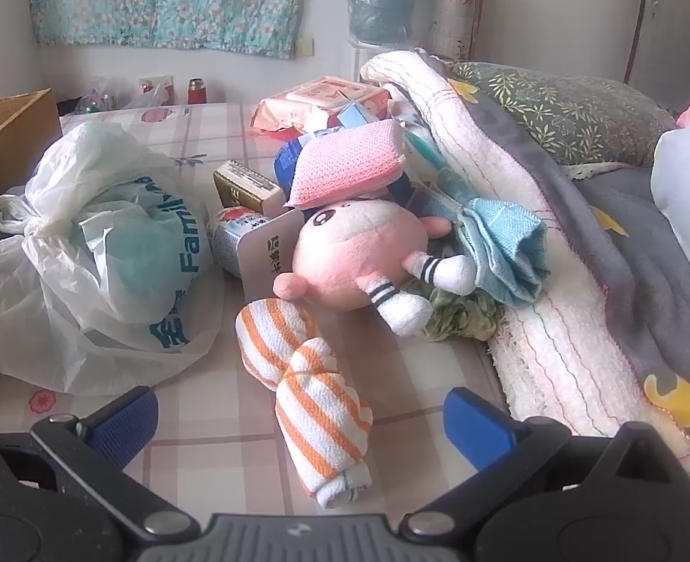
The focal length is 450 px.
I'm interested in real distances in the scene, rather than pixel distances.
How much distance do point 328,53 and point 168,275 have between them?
187.7 cm

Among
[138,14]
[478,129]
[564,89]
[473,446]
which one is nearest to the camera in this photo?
[473,446]

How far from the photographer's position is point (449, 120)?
1.583ft

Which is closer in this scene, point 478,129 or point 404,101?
point 478,129

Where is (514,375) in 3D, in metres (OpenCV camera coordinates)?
(0.116, 0.063, 0.286)

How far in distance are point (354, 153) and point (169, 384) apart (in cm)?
20.6

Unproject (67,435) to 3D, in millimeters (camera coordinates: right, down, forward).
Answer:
(-55, 31, 73)

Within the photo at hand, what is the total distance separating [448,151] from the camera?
0.46m

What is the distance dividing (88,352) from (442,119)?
1.429 ft

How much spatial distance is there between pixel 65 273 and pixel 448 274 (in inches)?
9.46

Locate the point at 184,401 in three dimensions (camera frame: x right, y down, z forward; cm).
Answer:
(-10.0, 7.7, 26.5)

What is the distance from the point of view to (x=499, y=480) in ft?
0.23

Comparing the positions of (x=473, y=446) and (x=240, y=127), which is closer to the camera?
(x=473, y=446)

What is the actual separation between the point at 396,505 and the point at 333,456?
0.05m

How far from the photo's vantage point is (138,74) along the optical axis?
5.810 feet

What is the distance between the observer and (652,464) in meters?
0.07

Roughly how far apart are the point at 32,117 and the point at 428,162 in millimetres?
440

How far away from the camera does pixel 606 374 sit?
0.24 meters

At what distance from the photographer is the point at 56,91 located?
1.72m

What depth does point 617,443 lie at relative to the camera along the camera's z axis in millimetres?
74

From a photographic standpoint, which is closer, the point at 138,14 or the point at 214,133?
the point at 214,133

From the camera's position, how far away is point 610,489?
0.06 metres

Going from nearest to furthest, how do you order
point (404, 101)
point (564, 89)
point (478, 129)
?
point (478, 129) → point (564, 89) → point (404, 101)
